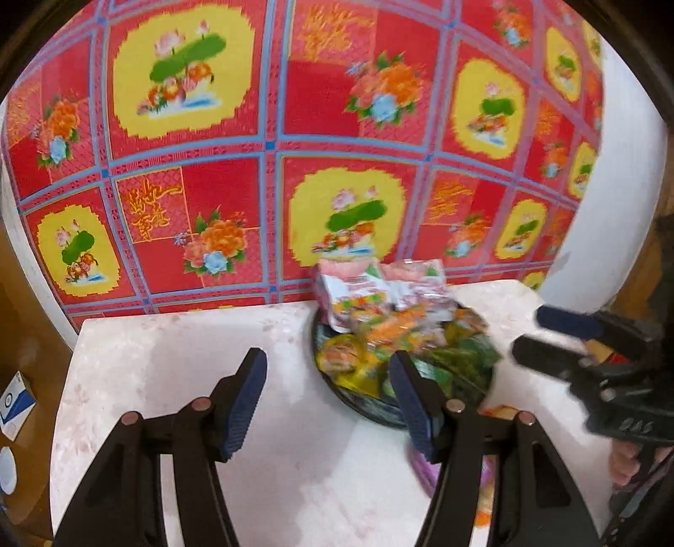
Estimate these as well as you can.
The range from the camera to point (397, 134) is 19.2 centimetres.
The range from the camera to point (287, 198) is 21.0 centimetres.
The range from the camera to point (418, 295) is 23.2 centimetres.
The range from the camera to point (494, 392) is 18.7 centimetres.
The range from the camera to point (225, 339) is 21.8 centimetres.
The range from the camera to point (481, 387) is 16.8 centimetres.
